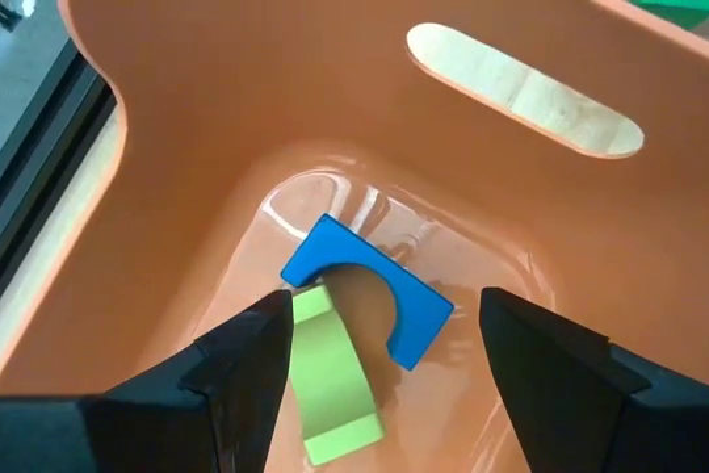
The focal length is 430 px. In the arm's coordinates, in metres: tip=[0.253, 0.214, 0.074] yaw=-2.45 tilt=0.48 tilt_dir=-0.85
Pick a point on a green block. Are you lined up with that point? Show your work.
Green block: at (338, 411)
Going straight down, the gripper lands at: (376, 307)
Error right in the image ≈ -0.016 m
Error up in the image ≈ -0.038 m
Image right, in the arm's axes = (cos(yaw), sin(yaw)) = (cos(-2.45), sin(-2.45)) = (-0.770, -0.638)
Image up, in the arm's axes = (-sin(yaw), cos(yaw)) = (0.638, -0.770)
Move = error right × image right + error up × image up = -0.016 × (-0.770, -0.638) + (-0.038) × (0.638, -0.770) = (-0.012, 0.039) m
Target = tip + move = (0.253, 0.214) + (-0.012, 0.039) = (0.241, 0.253) m
Length of the move = √((-0.012)² + 0.039²) = 0.041 m
Lined up (within 0.02 m)? 0.041 ≥ 0.02, so no
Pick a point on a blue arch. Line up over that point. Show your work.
Blue arch: at (332, 247)
Going straight down, the gripper lands at: (376, 307)
Error right in the image ≈ -0.016 m
Error up in the image ≈ 0.023 m
Image right, in the arm's axes = (cos(yaw), sin(yaw)) = (cos(-2.45), sin(-2.45)) = (-0.770, -0.638)
Image up, in the arm's axes = (-sin(yaw), cos(yaw)) = (0.638, -0.770)
Move = error right × image right + error up × image up = -0.016 × (-0.770, -0.638) + 0.023 × (0.638, -0.770) = (0.027, -0.008) m
Target = tip + move = (0.253, 0.214) + (0.027, -0.008) = (0.280, 0.206) m
Length of the move = √(0.027² + (-0.008)²) = 0.028 m
Lined up to begin with (within 0.02 m)? 0.028 ≥ 0.02, so no
